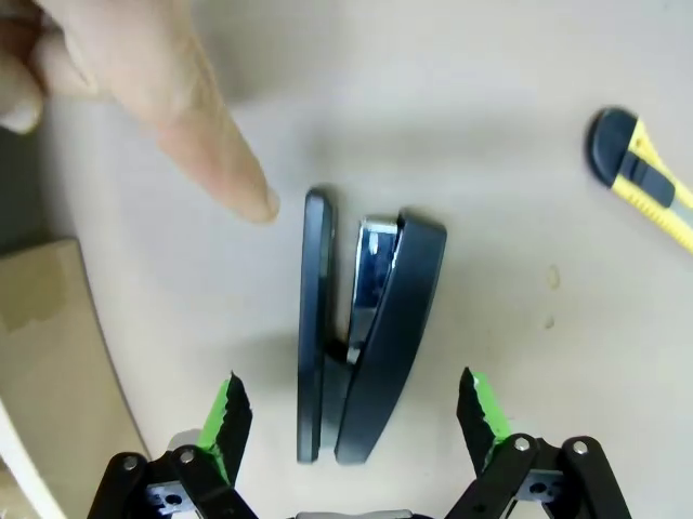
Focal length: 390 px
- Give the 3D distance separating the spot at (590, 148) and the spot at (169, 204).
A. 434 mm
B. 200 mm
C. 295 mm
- B
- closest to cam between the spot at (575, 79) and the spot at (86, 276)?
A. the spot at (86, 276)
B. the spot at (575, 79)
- B
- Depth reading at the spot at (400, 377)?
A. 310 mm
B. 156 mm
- B
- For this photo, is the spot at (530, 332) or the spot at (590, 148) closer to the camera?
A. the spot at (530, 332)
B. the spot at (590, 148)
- B
